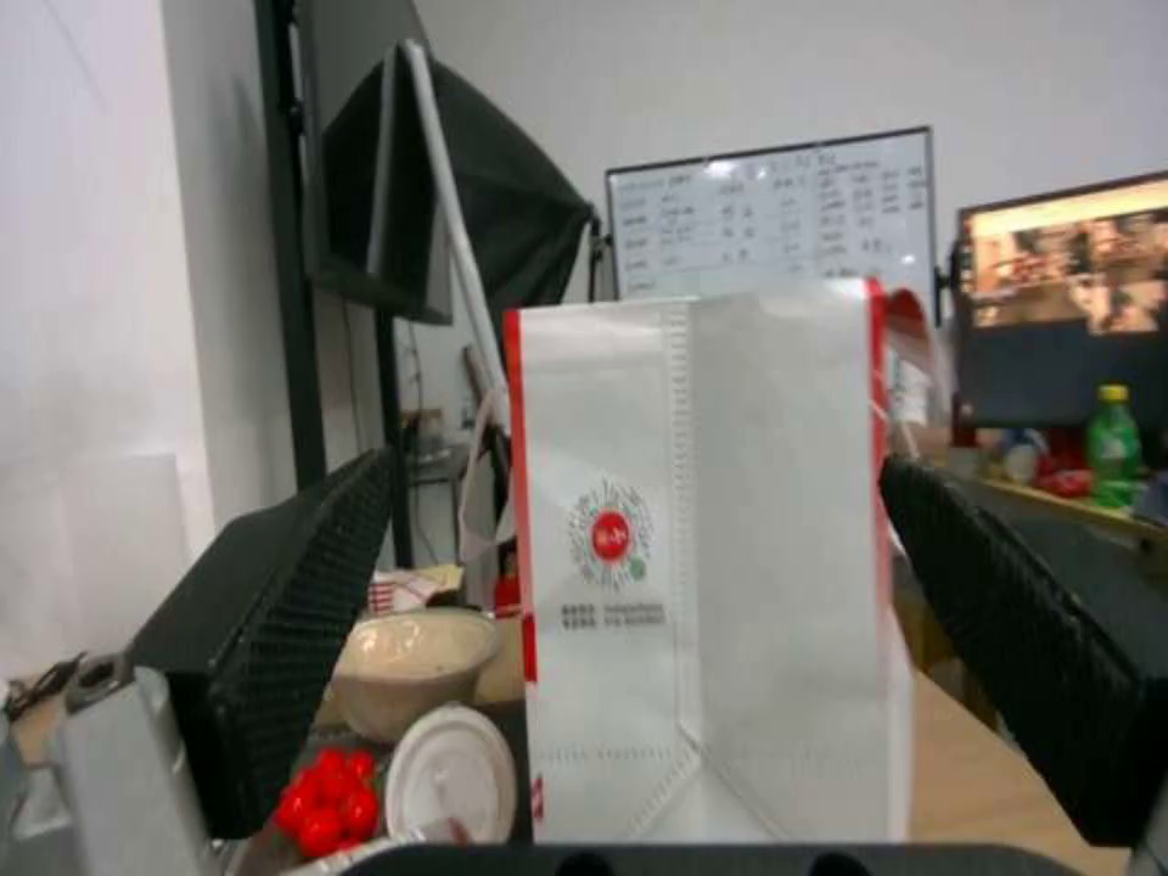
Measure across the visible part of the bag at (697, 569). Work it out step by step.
Actual size: about 18.3 cm
Opposite edges: (521, 580), (887, 559)
Apparent size = sqrt((887 - 521)^2 + (580 - 559)^2) = 367 px
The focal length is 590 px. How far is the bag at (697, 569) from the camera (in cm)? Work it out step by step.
Distance = focal length * actual size / apparent size = 590 * 18.3 / 367 = 29.4 cm
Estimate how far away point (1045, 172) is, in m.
2.602
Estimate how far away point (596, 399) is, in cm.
30.8
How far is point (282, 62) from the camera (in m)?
0.859
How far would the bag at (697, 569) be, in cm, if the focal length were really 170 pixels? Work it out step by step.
Distance = focal length * actual size / apparent size = 170 * 18.3 / 367 = 8.5 cm
